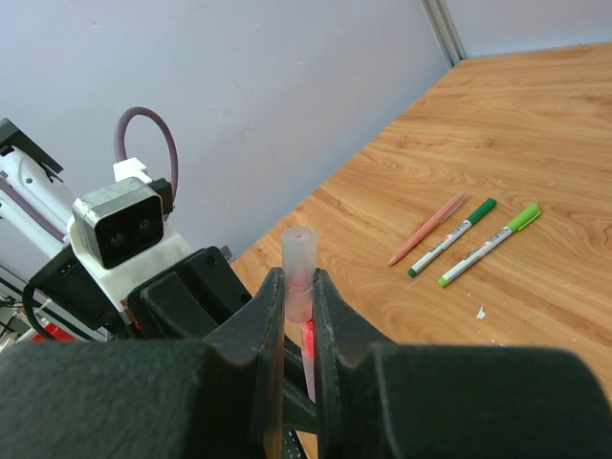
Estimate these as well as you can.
Q1. What's the camera depth reading for the spot at 533,228?
A1. 40.8cm.

Q2. Please compute the straight-line distance between the spot at 533,228 and the spot at 320,27.
A2. 57.5cm.

Q3. Is it the spot at 409,96 or the spot at 320,27 that's farther from the camera?
A3. The spot at 409,96.

Q4. The spot at 409,96 from the spot at 14,178, distance?
A4. 78.5cm.

Q5. Is the camera more than 60cm away from the spot at 352,93? Return a boolean.
A5. True

Q6. Is the spot at 14,178 nearer than 20cm to the camera or not? Return a boolean.
A6. False

